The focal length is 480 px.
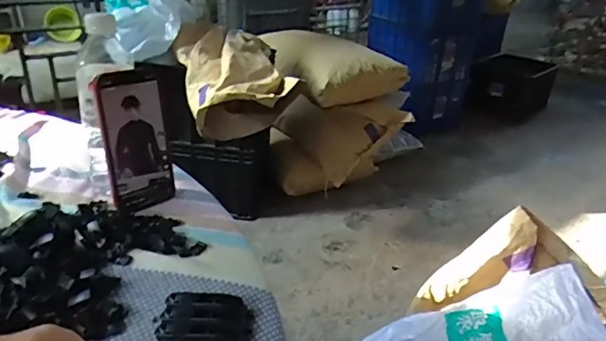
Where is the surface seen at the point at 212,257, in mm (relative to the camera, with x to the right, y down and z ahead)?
(-93, 90, 498)

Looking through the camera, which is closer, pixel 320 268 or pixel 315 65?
pixel 320 268

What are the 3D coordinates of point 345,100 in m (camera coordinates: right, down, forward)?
(0.203, -0.337, 2.311)

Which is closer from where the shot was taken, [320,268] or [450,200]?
[320,268]

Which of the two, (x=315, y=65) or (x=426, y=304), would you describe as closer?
(x=426, y=304)

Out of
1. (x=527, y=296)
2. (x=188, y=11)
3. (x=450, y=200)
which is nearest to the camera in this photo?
(x=527, y=296)

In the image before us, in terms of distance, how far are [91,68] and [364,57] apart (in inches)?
71.83

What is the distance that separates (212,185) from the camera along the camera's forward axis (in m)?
2.096

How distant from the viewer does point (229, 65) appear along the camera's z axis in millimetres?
1719

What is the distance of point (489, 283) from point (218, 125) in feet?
3.337

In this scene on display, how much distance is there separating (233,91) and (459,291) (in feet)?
2.947

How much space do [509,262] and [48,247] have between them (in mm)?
966

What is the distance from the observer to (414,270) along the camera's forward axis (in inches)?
71.06

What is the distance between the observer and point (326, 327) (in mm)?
1508

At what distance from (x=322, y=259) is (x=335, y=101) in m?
0.804

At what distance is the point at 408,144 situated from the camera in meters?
2.878

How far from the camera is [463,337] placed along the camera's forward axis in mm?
984

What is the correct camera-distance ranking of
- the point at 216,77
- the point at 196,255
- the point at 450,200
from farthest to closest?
the point at 450,200 → the point at 216,77 → the point at 196,255

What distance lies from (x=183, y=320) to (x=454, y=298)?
89.6cm

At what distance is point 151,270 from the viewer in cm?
47.5

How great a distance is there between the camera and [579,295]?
35.58 inches

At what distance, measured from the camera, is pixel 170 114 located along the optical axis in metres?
1.821

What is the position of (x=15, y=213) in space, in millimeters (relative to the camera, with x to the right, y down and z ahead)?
(-324, 48, 543)
